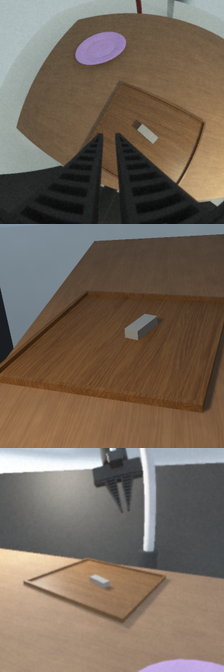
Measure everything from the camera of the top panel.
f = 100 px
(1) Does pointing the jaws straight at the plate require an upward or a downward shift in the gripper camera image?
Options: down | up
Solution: up
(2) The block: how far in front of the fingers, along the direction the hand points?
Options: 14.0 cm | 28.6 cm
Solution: 14.0 cm
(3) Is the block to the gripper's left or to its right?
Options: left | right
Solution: right
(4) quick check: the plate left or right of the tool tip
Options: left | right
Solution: left
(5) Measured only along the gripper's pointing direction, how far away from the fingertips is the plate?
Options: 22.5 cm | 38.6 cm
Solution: 38.6 cm
